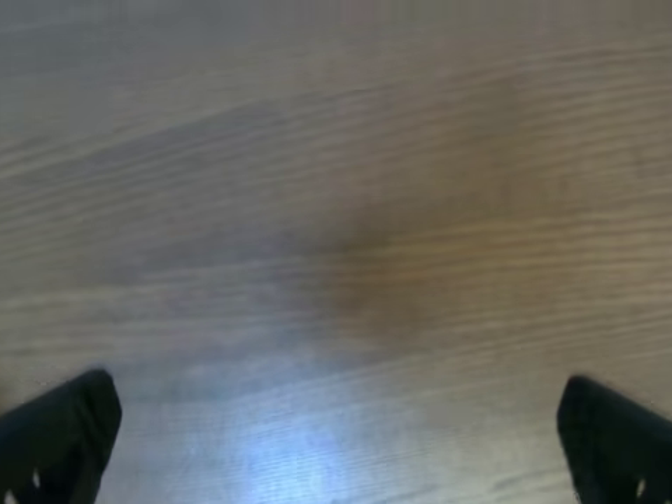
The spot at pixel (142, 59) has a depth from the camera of 379 mm.
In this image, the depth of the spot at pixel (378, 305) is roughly 319 mm.
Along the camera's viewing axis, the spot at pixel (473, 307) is 317 mm out.
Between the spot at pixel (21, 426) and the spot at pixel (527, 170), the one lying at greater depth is the spot at pixel (527, 170).
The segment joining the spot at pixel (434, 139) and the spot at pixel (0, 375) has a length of 355 mm.
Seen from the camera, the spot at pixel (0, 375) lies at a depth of 314 mm.
